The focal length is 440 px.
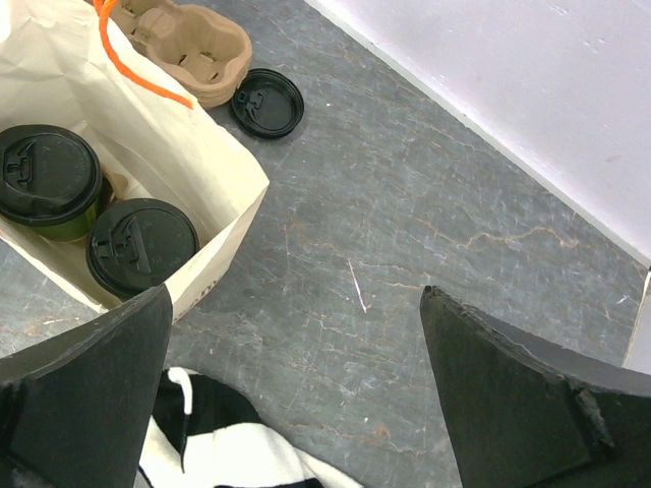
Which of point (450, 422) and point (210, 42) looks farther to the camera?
point (210, 42)

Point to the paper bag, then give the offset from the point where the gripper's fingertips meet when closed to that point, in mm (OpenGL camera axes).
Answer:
(208, 153), offset (-70, 79, -146)

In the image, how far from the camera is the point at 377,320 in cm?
53.6

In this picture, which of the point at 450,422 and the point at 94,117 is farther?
the point at 94,117

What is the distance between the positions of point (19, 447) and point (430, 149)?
624 millimetres

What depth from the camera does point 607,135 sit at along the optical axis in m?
0.594

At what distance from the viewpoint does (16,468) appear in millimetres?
65

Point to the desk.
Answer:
(440, 203)

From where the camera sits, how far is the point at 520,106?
24.67 inches

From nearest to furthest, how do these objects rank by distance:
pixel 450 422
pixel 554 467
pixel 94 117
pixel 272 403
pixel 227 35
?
pixel 554 467, pixel 450 422, pixel 94 117, pixel 272 403, pixel 227 35

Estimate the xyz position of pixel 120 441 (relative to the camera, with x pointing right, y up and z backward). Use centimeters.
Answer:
(-5.0, -4.8, -10.3)

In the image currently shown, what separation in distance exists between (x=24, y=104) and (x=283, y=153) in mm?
295

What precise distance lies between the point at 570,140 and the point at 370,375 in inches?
16.87

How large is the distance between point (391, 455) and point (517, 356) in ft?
1.518

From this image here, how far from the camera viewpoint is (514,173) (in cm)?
66.8

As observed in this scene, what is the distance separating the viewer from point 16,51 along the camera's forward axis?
11.35 inches

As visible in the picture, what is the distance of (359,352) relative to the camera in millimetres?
519

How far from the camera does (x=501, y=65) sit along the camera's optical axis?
0.597 meters

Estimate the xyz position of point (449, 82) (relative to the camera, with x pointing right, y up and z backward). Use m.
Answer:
(0.181, 0.237, -0.656)
